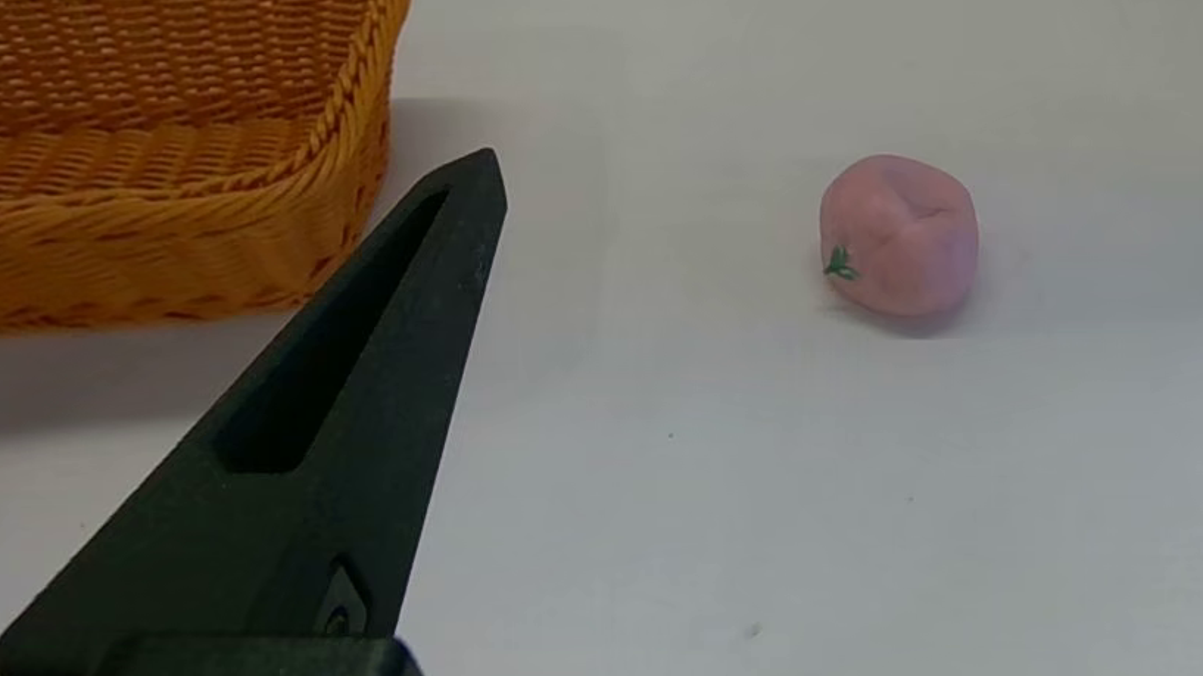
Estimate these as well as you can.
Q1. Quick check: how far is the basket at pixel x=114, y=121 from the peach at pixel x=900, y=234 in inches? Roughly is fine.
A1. Around 16 in.

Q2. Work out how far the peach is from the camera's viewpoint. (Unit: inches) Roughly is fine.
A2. Around 14 in.

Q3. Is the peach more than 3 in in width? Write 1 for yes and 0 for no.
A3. 0

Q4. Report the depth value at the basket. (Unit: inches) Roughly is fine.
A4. Around 19 in.

